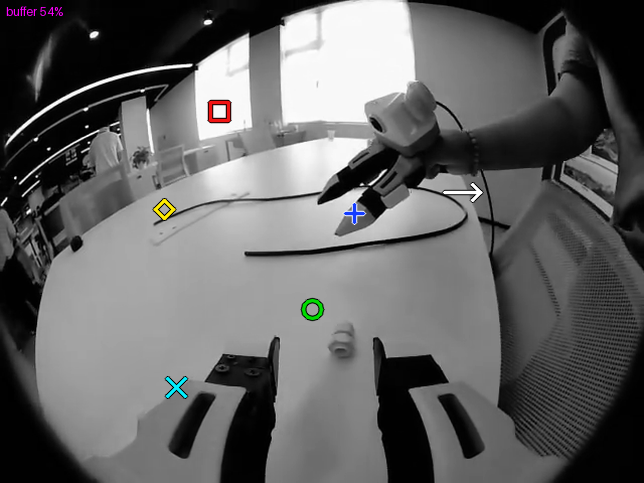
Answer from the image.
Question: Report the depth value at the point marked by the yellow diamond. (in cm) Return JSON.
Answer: {"value_cm": 51.1}

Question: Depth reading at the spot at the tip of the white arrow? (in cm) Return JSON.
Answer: {"value_cm": 180.3}

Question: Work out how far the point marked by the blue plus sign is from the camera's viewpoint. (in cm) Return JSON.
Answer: {"value_cm": 24.4}

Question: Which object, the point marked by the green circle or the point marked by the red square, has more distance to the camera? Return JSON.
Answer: {"value": "point marked by the red square"}

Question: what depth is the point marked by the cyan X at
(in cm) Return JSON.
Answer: {"value_cm": 12.7}

